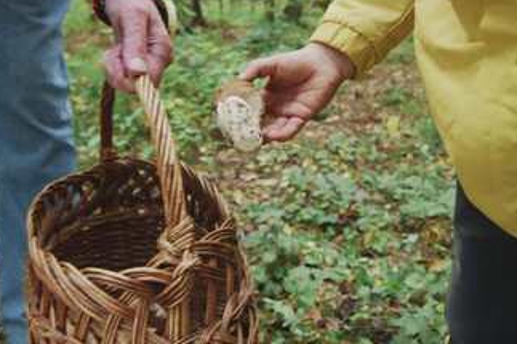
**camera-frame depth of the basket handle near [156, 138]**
about 1.26 m

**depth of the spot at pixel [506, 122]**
about 0.99 m

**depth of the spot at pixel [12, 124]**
about 1.71 m

